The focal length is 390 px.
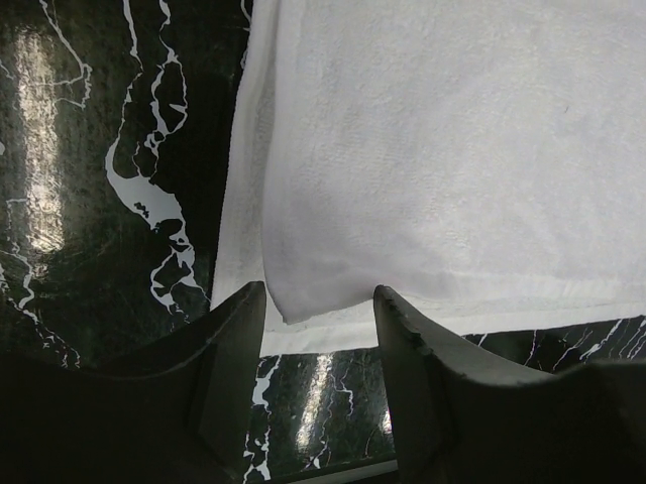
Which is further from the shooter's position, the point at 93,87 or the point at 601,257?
the point at 601,257

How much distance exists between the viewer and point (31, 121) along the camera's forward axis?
119mm

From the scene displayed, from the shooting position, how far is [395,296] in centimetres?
12.8

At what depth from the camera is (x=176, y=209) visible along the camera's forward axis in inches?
5.77

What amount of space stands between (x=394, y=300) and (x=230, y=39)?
100 millimetres

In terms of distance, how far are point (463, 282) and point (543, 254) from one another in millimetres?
60

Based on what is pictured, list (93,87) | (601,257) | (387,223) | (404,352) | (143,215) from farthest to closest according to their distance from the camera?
(601,257), (387,223), (143,215), (93,87), (404,352)

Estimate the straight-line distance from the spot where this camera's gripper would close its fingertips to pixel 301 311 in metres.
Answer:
0.029

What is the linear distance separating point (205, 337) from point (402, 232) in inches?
4.86

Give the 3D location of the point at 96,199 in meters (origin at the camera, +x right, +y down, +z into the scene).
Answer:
(-0.079, -0.016, 0.135)

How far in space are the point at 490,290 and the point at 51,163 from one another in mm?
225

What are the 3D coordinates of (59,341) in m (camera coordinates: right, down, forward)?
(-0.104, 0.037, 0.152)

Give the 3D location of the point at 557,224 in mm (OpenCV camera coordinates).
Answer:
(139, -13, 233)

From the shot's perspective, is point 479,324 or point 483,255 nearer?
point 483,255

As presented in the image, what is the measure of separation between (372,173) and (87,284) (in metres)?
0.122

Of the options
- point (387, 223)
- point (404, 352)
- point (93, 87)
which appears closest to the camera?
point (404, 352)

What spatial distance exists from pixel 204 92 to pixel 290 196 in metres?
0.050

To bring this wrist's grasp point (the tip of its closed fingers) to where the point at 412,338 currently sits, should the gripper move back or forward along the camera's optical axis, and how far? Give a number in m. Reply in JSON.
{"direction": "back", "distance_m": 0.057}

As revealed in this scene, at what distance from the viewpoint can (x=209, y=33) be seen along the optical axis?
126 millimetres

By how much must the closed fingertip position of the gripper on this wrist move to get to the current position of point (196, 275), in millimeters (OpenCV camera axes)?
(-51, -7, 12)

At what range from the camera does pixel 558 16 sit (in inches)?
6.70

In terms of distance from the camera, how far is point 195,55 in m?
0.127

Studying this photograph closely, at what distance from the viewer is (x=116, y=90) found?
0.404ft

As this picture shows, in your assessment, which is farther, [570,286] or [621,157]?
[570,286]

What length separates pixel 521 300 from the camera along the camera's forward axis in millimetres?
254

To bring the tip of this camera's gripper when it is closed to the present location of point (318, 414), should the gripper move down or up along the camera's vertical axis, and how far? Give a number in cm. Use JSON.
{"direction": "down", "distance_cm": 8.0}

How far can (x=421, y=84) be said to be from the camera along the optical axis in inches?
6.34
